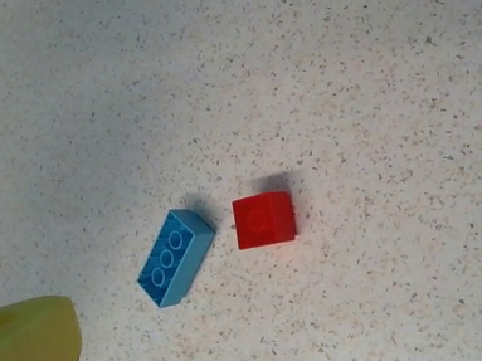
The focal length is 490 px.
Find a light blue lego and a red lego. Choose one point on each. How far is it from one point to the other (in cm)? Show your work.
Light blue lego: at (175, 257), depth: about 34.9 cm
Red lego: at (263, 219), depth: about 30.5 cm
Offset across the image: about 7.4 cm
Depth offset = 34.9 - 30.5 = 4.4 cm
Straight-line distance = sqrt(offset across the image^2 + depth offset^2) = sqrt(7.4^2 + 4.4^2) = 8.6 cm
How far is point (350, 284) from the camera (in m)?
0.294
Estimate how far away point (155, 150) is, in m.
0.399
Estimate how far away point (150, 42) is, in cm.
41.7
